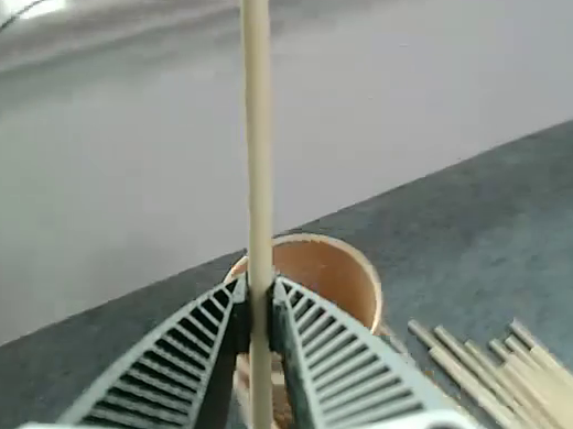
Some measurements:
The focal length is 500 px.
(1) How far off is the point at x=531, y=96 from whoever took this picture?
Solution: Roughly 562 millimeters.
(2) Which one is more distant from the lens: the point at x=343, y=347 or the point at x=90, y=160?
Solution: The point at x=90, y=160, by depth.
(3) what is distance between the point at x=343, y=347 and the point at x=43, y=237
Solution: That's roughly 395 millimeters.
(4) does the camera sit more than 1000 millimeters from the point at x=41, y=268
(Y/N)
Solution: N
